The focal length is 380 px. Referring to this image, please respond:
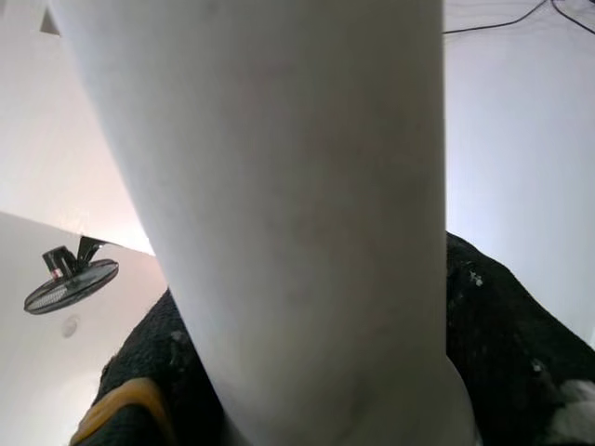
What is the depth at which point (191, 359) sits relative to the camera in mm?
60

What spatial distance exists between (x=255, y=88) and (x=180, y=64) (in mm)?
10

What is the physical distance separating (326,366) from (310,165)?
30mm

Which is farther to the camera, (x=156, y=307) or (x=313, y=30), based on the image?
(x=156, y=307)

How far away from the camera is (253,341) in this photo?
0.179 feet

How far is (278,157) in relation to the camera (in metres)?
0.055

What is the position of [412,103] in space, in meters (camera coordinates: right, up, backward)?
(0.017, 0.018, -0.057)

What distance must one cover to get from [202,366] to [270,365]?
0.042ft

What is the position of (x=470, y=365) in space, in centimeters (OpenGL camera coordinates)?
(2.9, -2.5, -6.4)

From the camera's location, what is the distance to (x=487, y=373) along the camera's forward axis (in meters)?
0.061

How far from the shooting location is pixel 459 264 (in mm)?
70

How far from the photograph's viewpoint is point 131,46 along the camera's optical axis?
1.96 inches

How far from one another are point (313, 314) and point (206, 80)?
37 mm

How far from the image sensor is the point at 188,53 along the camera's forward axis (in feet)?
0.164

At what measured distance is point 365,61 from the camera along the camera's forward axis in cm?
5.3

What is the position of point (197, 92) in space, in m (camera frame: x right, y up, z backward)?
(-0.014, 0.018, -0.052)

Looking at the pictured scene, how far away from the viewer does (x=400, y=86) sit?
0.055m
